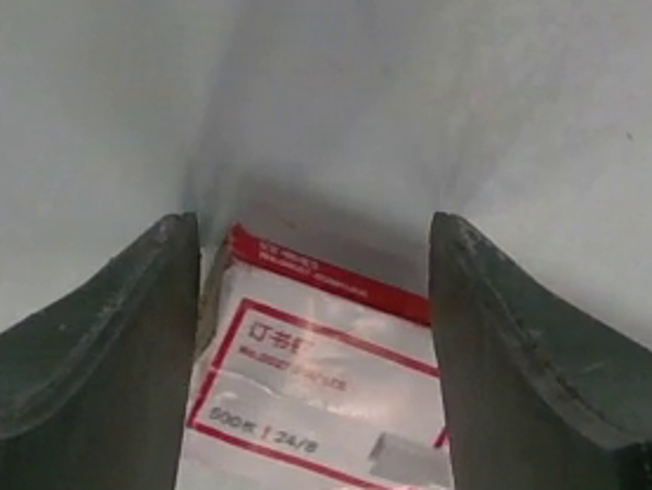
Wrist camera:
Along the camera's viewing axis, pixel (x=474, y=55) is 0.142 m out.
The estimated depth of pixel (x=636, y=24) from the camera is 0.142 m.
Measured from the camera, the closer of pixel (x=356, y=180) and pixel (x=137, y=257) is pixel (x=137, y=257).
Between pixel (x=229, y=439) and pixel (x=102, y=15), the nearer to the camera turns out to be pixel (x=102, y=15).
The estimated depth of pixel (x=250, y=17) from the camera is 0.136 m.
Pixel (x=250, y=17) lies at a distance from pixel (x=137, y=257) of about 0.042 m.
A string stretched from pixel (x=356, y=180) to pixel (x=102, y=15) would measure 0.048 m.
